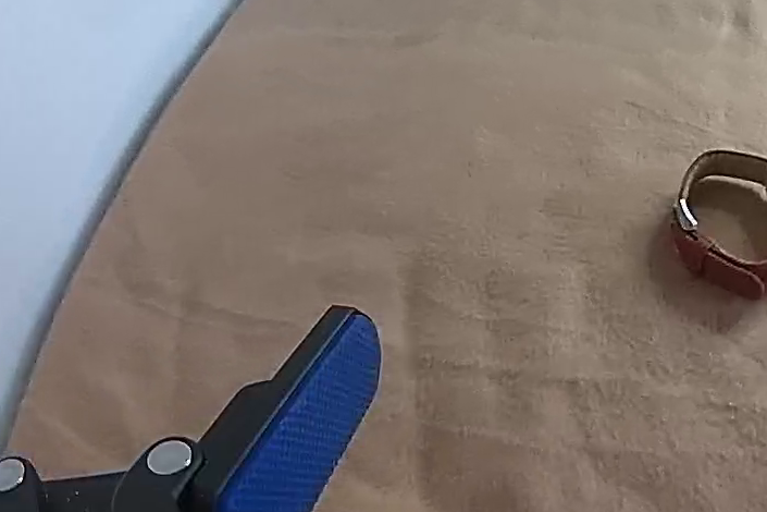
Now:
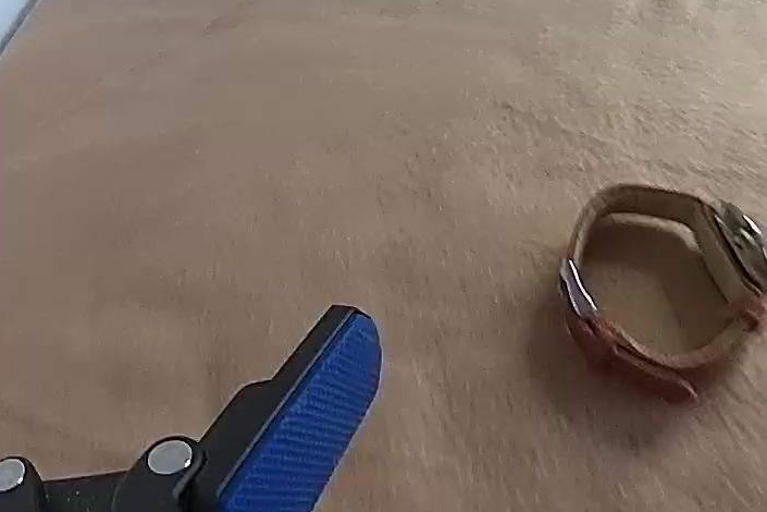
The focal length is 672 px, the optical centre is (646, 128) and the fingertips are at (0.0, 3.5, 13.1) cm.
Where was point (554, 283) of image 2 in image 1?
[668, 216]
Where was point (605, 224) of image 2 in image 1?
[703, 181]
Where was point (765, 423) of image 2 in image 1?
out of view
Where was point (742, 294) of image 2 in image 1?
out of view
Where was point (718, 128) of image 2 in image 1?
out of view
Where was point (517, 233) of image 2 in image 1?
[642, 187]
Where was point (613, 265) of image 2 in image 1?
[707, 206]
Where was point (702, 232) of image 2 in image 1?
out of view
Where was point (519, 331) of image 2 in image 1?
[642, 247]
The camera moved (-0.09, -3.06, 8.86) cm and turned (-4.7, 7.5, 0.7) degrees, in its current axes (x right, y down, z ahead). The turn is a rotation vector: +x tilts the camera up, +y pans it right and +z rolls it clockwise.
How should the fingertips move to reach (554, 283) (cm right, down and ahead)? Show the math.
In image 1: (668, 216)
Lens distortion: small
With the camera's turn undone = (668, 216) rotated by (4.7, -7.5, -0.7) degrees = (581, 161)
Disparity in y = 161 − 283 = -122 px
Pixels from centre = 161 − 128 = 33 px
Depth = (focal length × move down − pixels from centre × move ahead) / disparity = (672 × (-3.06) − 33 × 8.86) / (-122) = (-2056.32 − 292.38) / (-122) = -2348.7 / (-122) = 19.3 cm
Right of the camera ≈ -2.7 cm
Down from the camera ≈ 4.6 cm
Offset = (right, down, depth) − fingertips = (-2.7, 4.6, 19.3) − (0.0, 3.5, 13.1) = (-2.7, 1.1, 6.2) cm
Would closing now pinch that exact spot? no
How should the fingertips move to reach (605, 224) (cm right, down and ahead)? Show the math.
In image 1: (703, 181)
Lens distortion: small
With the camera's turn undone = (703, 181) rotated by (4.7, -7.5, -0.7) degrees = (615, 125)
Disparity in y = 125 − 224 = -99 px
Pixels from centre = 125 − 128 = -3 px
Depth = (focal length × move down − pixels from centre × move ahead) / disparity = (672 × (-3.06) − (-3) × 8.86) / (-99) = (-2056.32 − (-26.58)) / (-99) = -2029.74 / (-99) = 20.5 cm
Right of the camera = (x − centre x) × depth / focal length = (605 − 646) × 20.5 / 672 = -1.3 cm
Down from the camera = (y − centre y) × depth / focal length = (224 − 128) × 20.5 / 672 = 2.9 cm
Offset = (right, down, depth) − fingertips = (-1.3, 2.9, 20.5) − (0.0, 3.5, 13.1) = (-1.3, -0.6, 7.4) cm
Would closing now pinch that exact spot? no
